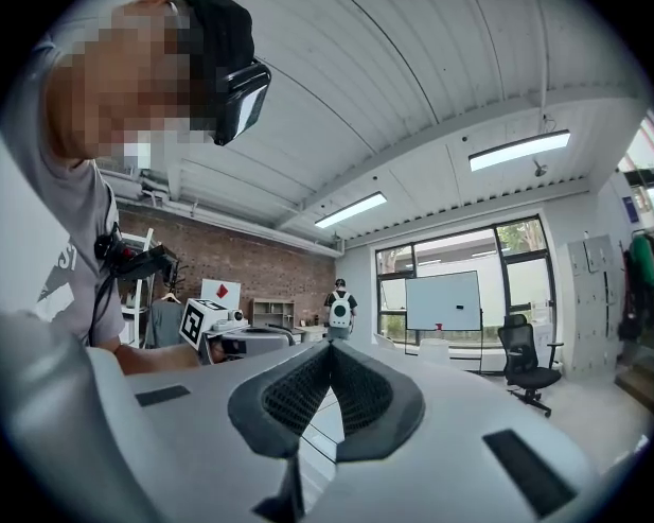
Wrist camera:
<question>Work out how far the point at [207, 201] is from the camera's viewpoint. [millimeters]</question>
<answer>2455 mm, roughly.</answer>
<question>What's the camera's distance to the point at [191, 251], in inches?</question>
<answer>Looks like 93 in.</answer>
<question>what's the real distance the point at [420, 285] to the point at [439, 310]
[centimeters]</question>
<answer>Somewhere around 59 cm.</answer>
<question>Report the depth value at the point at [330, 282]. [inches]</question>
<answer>The depth is 178 in.</answer>
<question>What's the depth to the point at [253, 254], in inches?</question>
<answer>I'd say 127 in.</answer>
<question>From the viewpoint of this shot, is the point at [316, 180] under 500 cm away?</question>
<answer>Yes</answer>
